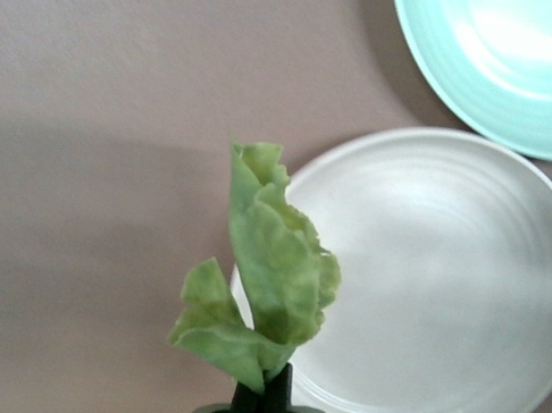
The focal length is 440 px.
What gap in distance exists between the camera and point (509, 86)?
22.5cm

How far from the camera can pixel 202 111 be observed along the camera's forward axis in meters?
0.239

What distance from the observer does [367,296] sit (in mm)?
251

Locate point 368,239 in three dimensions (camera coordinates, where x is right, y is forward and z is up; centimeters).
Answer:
(5.2, 24.4, -1.9)

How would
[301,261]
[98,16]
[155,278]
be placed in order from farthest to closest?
[155,278] > [98,16] > [301,261]

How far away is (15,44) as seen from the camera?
0.769ft

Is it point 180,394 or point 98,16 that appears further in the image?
point 180,394

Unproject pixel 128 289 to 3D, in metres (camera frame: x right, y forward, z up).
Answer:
(-0.087, 0.260, -0.049)

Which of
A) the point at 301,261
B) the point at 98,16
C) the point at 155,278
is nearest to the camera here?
the point at 301,261

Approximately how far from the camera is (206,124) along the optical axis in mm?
241

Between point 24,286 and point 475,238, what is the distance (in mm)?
263

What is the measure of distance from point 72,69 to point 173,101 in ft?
0.176

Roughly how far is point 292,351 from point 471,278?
6.08 inches

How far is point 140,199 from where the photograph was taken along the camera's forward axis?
249 millimetres

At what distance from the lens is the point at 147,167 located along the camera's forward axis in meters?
0.246

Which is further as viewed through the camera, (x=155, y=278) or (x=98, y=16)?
(x=155, y=278)

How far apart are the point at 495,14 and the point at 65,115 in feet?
0.746

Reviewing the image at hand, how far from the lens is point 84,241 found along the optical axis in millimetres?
255

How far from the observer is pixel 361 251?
0.246 meters

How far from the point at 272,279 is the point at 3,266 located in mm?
199

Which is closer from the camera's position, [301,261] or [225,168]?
[301,261]

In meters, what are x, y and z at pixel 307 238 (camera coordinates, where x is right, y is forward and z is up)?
(0.010, 0.136, -0.010)

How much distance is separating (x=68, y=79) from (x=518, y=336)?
0.289m
